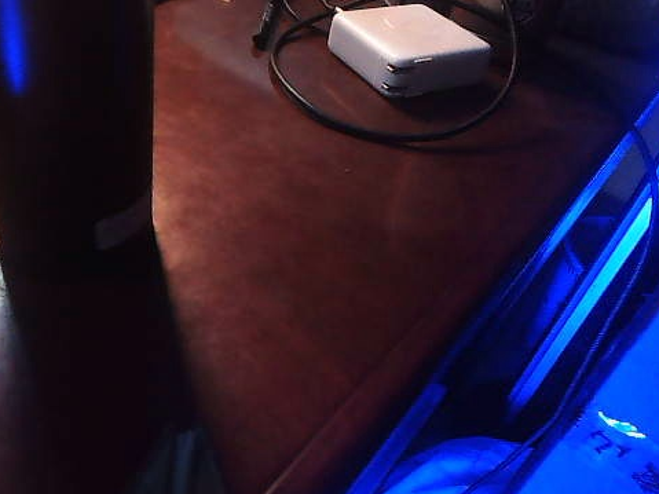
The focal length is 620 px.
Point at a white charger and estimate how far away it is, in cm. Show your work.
Pixel: (407, 51)
Edge pixels: (338, 56), (488, 44)
Span in pixels = sqrt((488 - 338)^2 + (56 - 44)^2) = 150 px
Actual span: about 9.4 cm
Distance = focal length * actual span / span in pixels = 620 * 9.4 / 150 = 38.9 cm
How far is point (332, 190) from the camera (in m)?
0.309
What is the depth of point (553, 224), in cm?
31.3
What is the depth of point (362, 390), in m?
0.218
